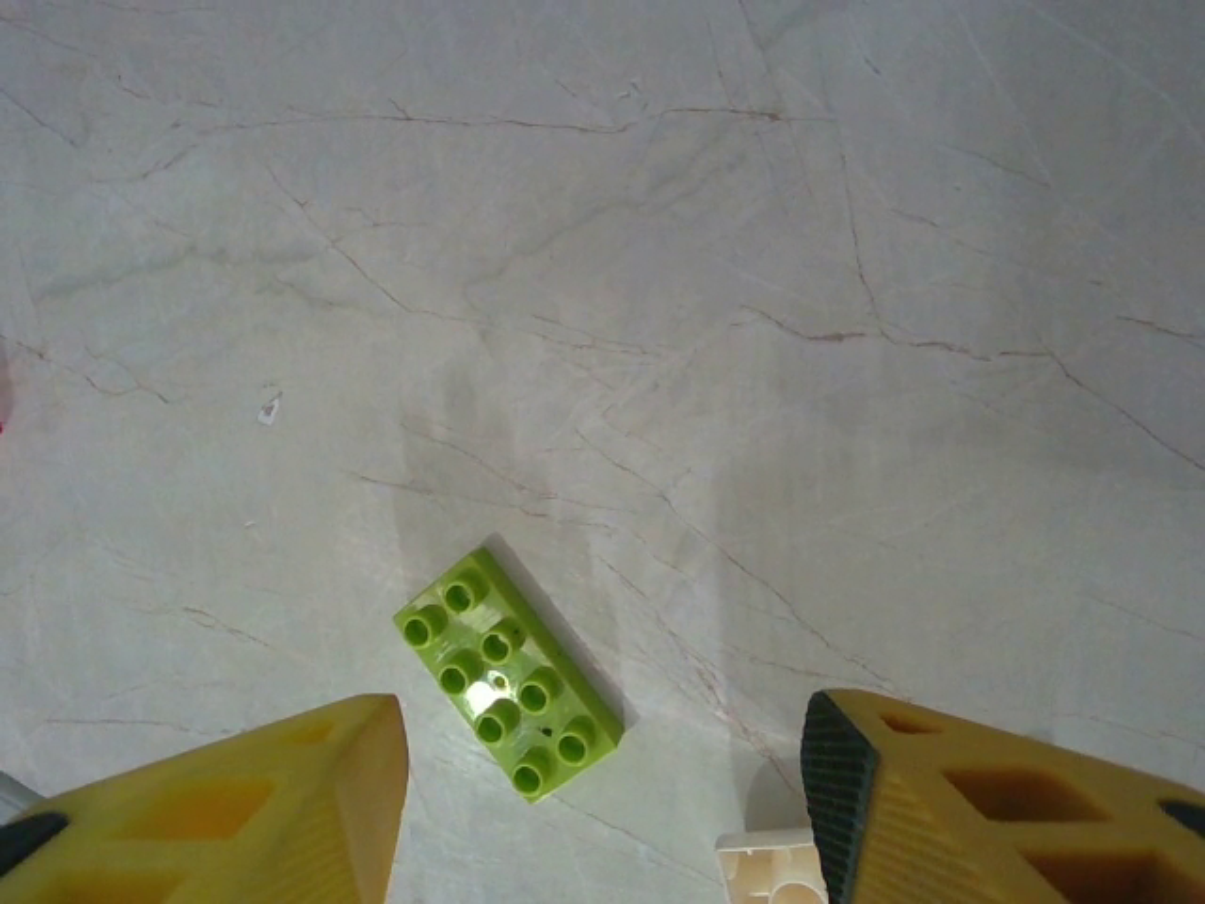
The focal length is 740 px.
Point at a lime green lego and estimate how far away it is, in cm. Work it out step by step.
Pixel: (505, 673)
Endpoints: (442, 574), (584, 767)
Apparent span = sqrt((584 - 442)^2 + (767 - 574)^2) = 240 px
Real span ≈ 6.1 cm
Depth = focal length * real span / apparent span = 740 * 6.1 / 240 = 18.8 cm
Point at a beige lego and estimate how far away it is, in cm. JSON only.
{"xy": [776, 871], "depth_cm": 16.9}
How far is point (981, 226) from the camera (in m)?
0.164
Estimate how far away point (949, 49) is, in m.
0.162
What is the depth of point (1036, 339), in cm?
16.3
